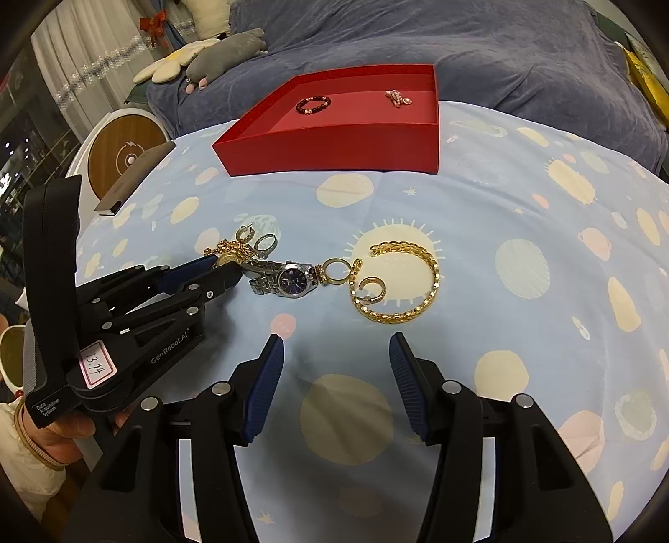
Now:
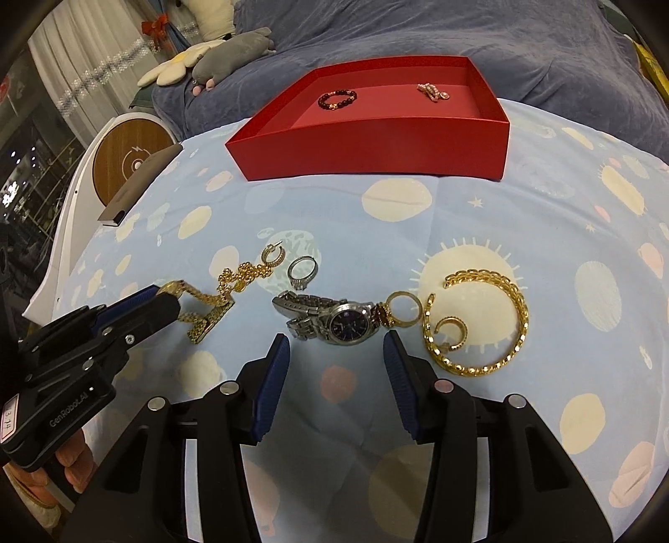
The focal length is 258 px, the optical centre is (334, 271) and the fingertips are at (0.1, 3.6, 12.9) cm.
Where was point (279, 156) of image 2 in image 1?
[255, 156]
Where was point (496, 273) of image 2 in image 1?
[414, 244]
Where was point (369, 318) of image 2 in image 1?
[308, 276]
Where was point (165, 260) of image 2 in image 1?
[158, 241]
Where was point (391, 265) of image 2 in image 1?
[331, 240]
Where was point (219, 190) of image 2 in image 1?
[206, 184]
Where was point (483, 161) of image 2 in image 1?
[421, 157]
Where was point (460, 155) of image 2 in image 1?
[398, 153]
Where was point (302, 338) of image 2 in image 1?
[260, 293]
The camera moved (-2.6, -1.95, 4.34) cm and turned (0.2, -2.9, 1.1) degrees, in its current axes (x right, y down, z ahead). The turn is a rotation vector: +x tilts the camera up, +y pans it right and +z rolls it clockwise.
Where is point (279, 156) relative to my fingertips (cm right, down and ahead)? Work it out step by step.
Same point in image 1: (255, 156)
Lens distortion: too large to triangulate
Depth ≈ 20.5 cm
Right of the camera ≈ -4.8 cm
Down from the camera ≈ -10.0 cm
From the fingertips = (right, down, depth) - fingertips = (-4.8, -10.0, 20.5) - (0.1, 3.6, 12.9) = (-4.9, -13.6, 7.6) cm
Between the fingers? no
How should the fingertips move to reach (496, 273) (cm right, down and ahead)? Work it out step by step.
Same point in image 1: (414, 244)
Lens distortion: too large to triangulate
Depth ≈ 12.3 cm
Right of the camera ≈ 8.9 cm
Down from the camera ≈ 0.1 cm
From the fingertips = (right, down, depth) - fingertips = (8.9, 0.1, 12.3) - (0.1, 3.6, 12.9) = (8.8, -3.5, -0.6) cm
Between the fingers? no
